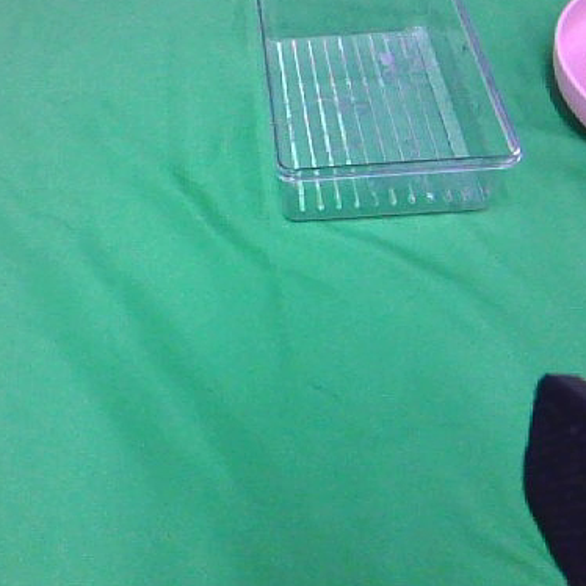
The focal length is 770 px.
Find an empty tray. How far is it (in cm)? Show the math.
Pixel: (384, 86)
Endpoints: (269, 103), (489, 76)
Span in pixels = sqrt((489 - 269)^2 + (103 - 76)^2) = 222 px
Real span ≈ 14.0 cm
Distance from the camera = focal length * real span / span in pixels = 770 * 14.0 / 222 = 48.6 cm
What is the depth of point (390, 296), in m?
0.420
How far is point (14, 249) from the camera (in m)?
0.451
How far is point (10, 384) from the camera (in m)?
0.395
